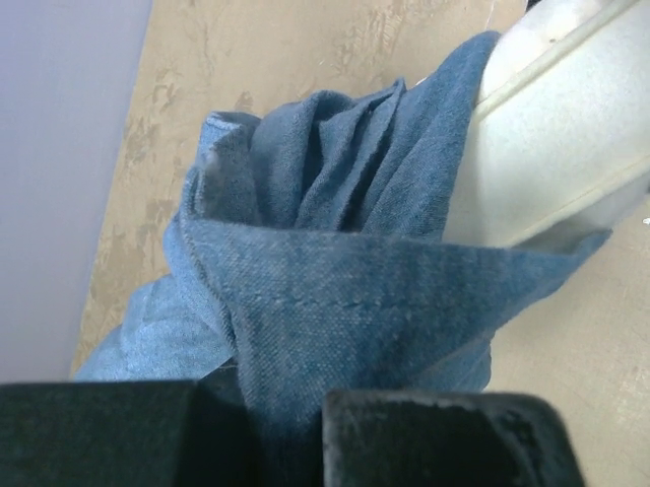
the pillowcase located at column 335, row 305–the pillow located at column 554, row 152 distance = 6.6 cm.
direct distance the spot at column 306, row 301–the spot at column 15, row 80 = 52.1 cm.
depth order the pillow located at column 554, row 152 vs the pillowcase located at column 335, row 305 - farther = The pillow.
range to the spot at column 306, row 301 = 6.7 cm.
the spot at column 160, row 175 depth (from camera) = 51.8 cm.
